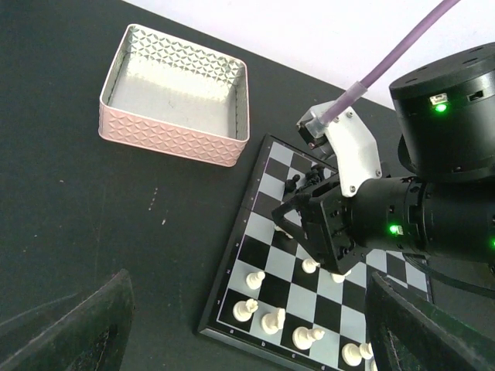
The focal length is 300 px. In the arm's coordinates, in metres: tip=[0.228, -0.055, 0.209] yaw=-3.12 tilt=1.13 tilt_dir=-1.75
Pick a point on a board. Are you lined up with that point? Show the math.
Board: at (315, 301)
Spot straight below the gripper: (155, 365)
Gap right in the image ≈ 0.150 m
Gap up in the image ≈ 0.064 m
Image right, in the arm's axes = (cos(yaw), sin(yaw)) = (cos(-3.12), sin(-3.12)) = (-1.000, -0.022)
Image up, in the arm's axes = (-sin(yaw), cos(yaw)) = (0.022, -1.000)
Move = gap right * image right + gap up * image up = 0.150 * (-1.000, -0.022) + 0.064 * (0.022, -1.000) = (-0.149, -0.067) m
New position = tip + move = (0.228, -0.055) + (-0.149, -0.067) = (0.079, -0.122) m
Distance to move = sqrt((-0.149)^2 + (-0.067)^2) = 0.163 m
Lined up (within 0.02 m)? 0.163 >= 0.02, so no
